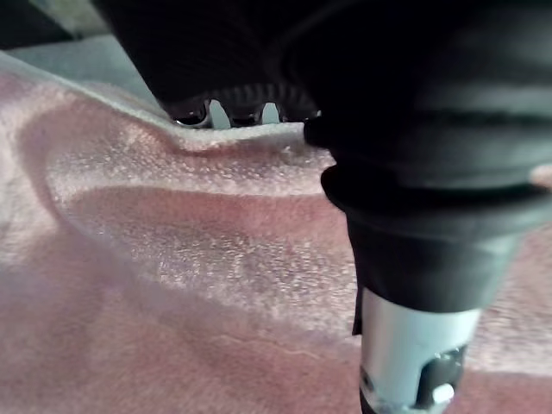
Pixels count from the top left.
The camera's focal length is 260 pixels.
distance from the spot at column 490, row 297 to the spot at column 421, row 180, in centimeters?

4.5 cm or so.

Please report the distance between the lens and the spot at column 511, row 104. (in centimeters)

Estimated at 6.3 cm.

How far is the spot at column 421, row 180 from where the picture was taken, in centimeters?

About 7.3 cm from the camera.

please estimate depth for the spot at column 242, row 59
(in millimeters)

90 mm from the camera.

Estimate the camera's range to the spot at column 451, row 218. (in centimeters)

7.2 cm or so.

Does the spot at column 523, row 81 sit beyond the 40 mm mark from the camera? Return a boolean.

true

